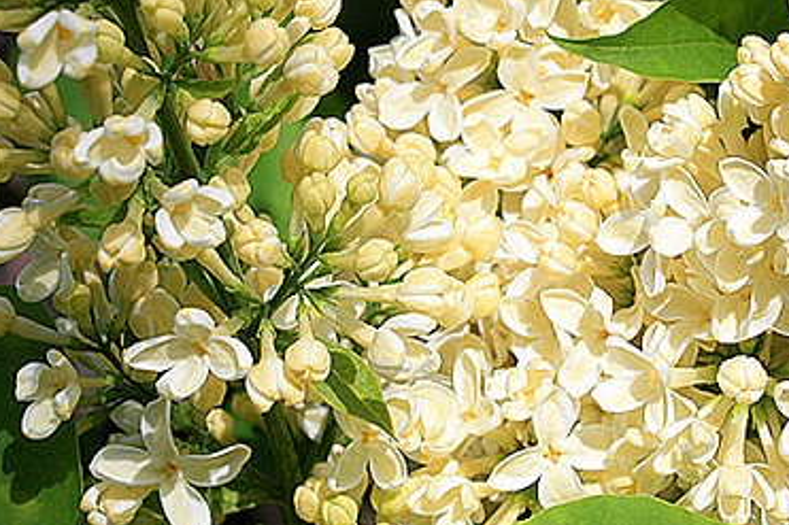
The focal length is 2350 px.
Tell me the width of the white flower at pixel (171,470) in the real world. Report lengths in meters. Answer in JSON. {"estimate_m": 0.017}
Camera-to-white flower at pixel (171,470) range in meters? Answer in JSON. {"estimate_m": 0.343}
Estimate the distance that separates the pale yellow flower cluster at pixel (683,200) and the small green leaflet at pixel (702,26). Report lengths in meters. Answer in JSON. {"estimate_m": 0.035}
